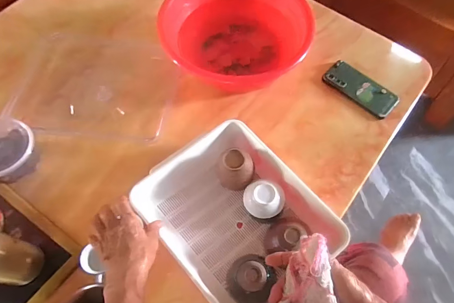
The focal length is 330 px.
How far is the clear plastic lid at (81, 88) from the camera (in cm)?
69.1
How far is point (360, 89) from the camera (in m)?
0.72
